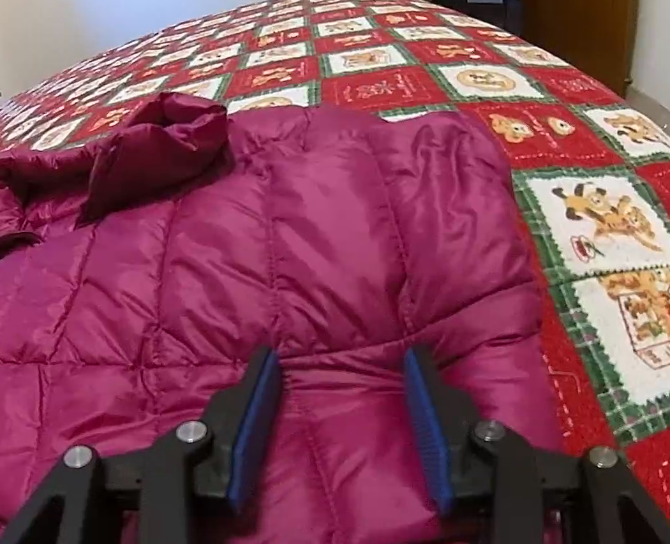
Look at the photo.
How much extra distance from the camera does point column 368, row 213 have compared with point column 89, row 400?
Roughly 0.034 meters
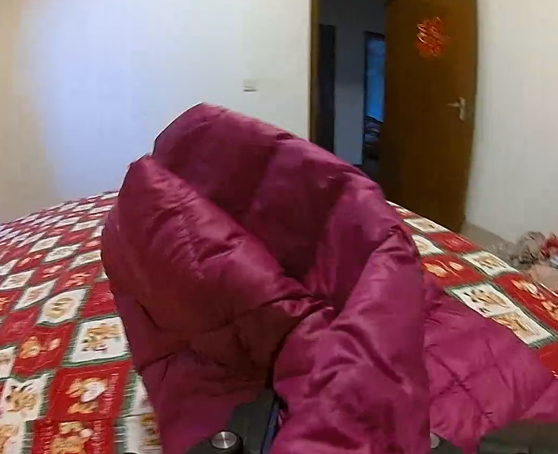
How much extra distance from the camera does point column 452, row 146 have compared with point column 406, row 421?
Roughly 2.005 meters
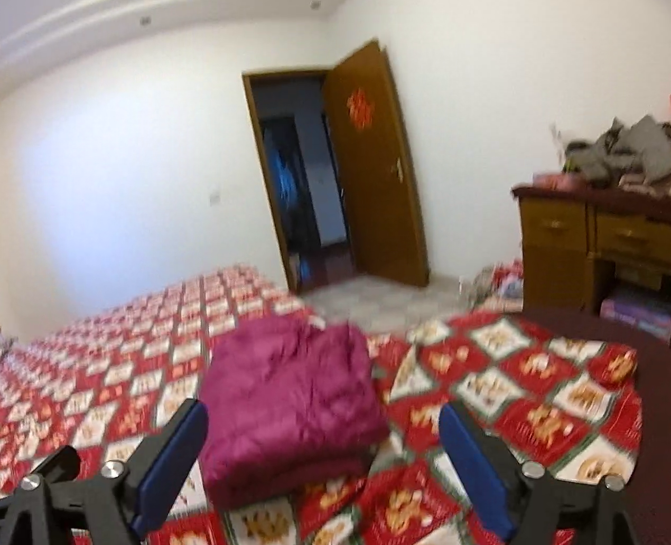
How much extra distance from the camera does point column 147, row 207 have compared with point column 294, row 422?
Roughly 1.859 meters
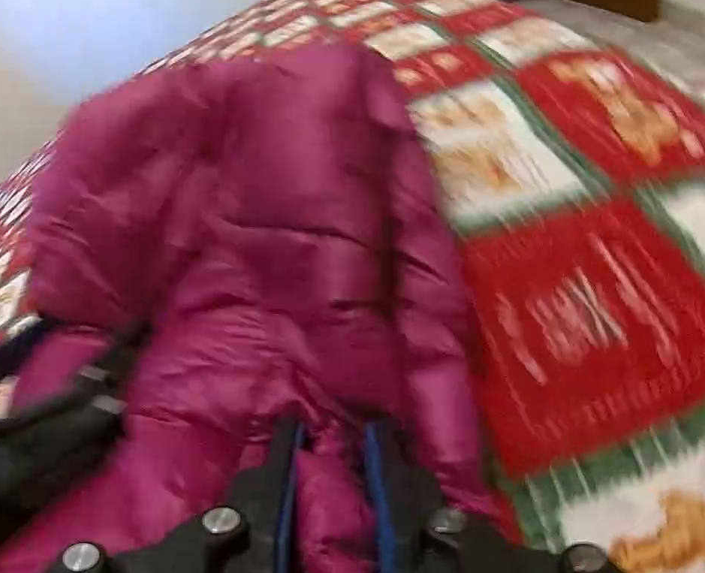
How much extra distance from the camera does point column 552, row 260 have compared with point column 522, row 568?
Roughly 0.094 meters
